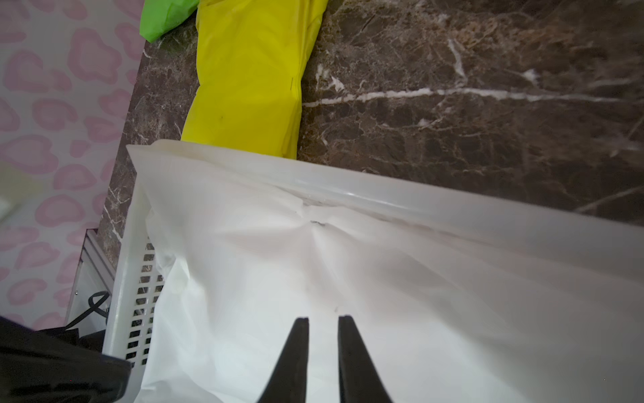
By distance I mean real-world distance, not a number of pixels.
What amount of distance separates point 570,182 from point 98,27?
0.731 metres

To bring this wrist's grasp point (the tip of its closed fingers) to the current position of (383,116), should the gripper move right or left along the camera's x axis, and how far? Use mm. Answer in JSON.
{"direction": "right", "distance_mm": 59}

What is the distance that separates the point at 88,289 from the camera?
19.79 inches

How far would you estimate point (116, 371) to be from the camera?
125 mm

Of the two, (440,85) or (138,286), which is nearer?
(440,85)

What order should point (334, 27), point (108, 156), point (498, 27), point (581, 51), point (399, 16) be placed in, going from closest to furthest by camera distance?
point (581, 51)
point (498, 27)
point (399, 16)
point (334, 27)
point (108, 156)

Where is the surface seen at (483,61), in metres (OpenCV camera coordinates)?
(0.126, -0.100, 0.172)

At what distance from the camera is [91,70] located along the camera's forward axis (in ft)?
1.486

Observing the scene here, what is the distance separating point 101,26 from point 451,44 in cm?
63.0

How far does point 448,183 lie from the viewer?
6.98 inches

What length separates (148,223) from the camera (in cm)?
20.3

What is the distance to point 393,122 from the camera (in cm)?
20.2

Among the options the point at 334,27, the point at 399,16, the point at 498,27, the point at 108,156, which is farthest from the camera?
the point at 108,156

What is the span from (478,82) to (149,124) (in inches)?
20.31

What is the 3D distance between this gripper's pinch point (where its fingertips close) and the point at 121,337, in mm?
215

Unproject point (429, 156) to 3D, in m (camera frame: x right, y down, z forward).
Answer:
(0.091, -0.035, 0.186)

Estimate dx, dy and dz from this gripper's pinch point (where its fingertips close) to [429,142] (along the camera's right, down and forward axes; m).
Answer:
(0.091, -0.097, 0.091)

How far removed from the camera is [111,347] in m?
0.196

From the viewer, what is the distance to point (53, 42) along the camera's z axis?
1.331 ft

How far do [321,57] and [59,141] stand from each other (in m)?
0.567

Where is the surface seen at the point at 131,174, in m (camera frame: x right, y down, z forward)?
(-0.373, -0.052, 0.449)

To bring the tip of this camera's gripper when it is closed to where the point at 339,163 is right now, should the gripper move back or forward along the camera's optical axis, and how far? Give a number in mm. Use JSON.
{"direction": "forward", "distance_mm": 131}

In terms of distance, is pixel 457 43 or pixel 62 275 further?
pixel 62 275

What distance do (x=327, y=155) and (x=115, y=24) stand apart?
55.8cm

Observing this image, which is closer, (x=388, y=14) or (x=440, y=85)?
(x=440, y=85)

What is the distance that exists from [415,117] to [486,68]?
0.185ft

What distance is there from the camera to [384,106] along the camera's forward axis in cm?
20.8
